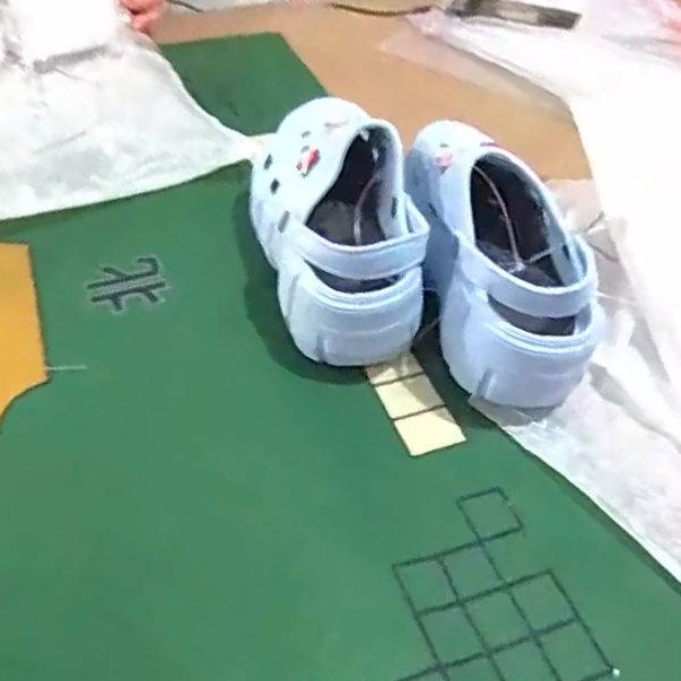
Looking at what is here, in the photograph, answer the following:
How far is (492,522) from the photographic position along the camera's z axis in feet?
1.35

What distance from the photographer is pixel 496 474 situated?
431 mm

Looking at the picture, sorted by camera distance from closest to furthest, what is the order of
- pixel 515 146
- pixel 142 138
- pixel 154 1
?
1. pixel 142 138
2. pixel 515 146
3. pixel 154 1

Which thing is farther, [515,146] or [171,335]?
[515,146]

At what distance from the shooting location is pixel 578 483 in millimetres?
426

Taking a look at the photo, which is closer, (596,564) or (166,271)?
(596,564)

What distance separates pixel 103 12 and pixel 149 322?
1.396 feet

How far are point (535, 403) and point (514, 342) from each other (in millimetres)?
45

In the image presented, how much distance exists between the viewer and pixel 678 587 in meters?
0.39

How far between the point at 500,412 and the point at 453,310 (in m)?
0.07

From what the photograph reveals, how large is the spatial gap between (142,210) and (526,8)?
24.57 inches

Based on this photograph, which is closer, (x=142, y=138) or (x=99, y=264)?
(x=99, y=264)

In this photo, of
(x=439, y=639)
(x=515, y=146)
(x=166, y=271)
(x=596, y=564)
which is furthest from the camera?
(x=515, y=146)

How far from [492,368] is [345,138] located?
0.20 metres

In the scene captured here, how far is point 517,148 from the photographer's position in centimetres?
72.5

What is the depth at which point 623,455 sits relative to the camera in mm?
441

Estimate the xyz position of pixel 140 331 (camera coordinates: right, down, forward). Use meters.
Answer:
(-0.138, -0.006, 0.486)

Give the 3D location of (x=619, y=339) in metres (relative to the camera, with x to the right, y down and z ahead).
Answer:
(0.201, -0.001, 0.507)

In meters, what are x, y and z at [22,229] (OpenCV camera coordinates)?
(-0.250, -0.087, 0.555)

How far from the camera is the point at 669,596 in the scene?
0.39 metres

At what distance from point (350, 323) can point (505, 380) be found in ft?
0.34

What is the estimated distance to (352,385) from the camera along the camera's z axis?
1.569 feet

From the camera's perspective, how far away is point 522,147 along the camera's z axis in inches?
28.55
